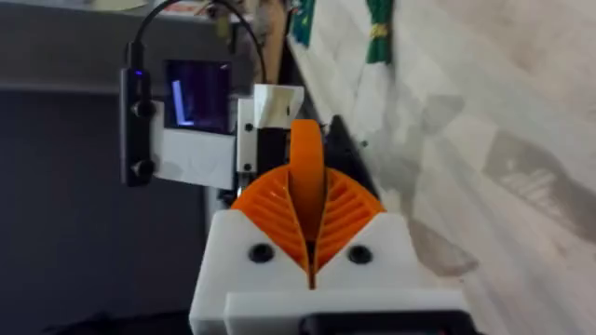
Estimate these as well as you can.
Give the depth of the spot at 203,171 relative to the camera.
0.4 meters
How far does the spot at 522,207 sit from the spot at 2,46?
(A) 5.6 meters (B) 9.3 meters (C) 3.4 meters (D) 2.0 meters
(C) 3.4 meters
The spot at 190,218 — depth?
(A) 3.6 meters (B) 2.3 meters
(B) 2.3 meters
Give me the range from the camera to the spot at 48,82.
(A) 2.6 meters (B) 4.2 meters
(A) 2.6 meters
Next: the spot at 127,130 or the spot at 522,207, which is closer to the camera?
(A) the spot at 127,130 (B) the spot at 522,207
(B) the spot at 522,207
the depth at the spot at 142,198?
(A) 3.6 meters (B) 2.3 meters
(B) 2.3 meters
